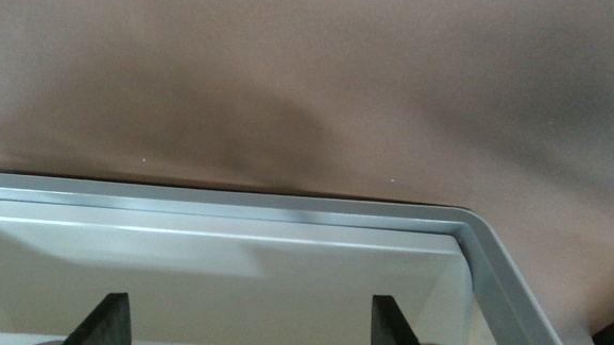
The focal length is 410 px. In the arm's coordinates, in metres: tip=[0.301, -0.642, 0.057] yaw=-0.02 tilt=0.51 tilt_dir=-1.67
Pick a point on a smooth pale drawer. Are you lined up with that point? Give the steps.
Smooth pale drawer: pixel (252, 274)
Where the gripper would land: (251, 318)
Error right in the picture ~ -0.005 m
Error up in the picture ~ -0.022 m (as if seen from straight overhead; perspective puts the point's pixel above the landing spot)
Picture right, in the arm's axes = (cos(yaw), sin(yaw)) = (cos(-0.02), sin(-0.02)) = (1.000, -0.020)
Picture up, in the arm's axes = (-sin(yaw), cos(yaw)) = (0.020, 1.000)
Move = error right * picture right + error up * picture up = -0.005 * (1.000, -0.020) + (-0.022) * (0.020, 1.000) = (-0.005, -0.022) m
Goal = tip + move = (0.301, -0.642) + (-0.005, -0.022) = (0.296, -0.664) m
Distance to move = sqrt((-0.005)**2 + (-0.022)**2) = 0.023 m
Lined up (within 0.02 m)? 0.023 >= 0.02, so no
